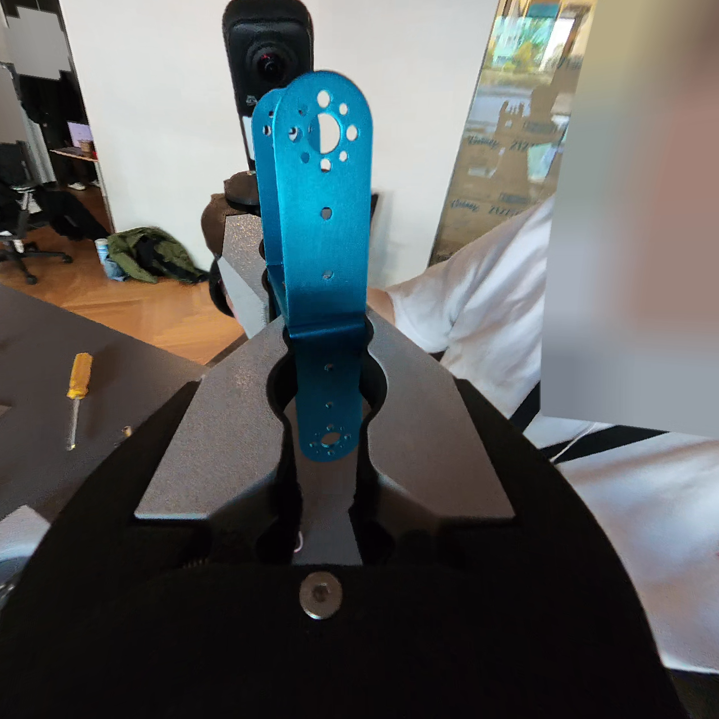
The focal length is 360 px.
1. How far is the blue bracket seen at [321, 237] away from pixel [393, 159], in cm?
229.8 cm.
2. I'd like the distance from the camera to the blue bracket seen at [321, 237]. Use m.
0.098 m.
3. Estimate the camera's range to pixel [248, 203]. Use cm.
20.0 cm.
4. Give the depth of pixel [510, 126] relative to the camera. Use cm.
191.7 cm.
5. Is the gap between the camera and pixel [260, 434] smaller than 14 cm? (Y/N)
Y.
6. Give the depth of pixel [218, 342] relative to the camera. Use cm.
235.4 cm.
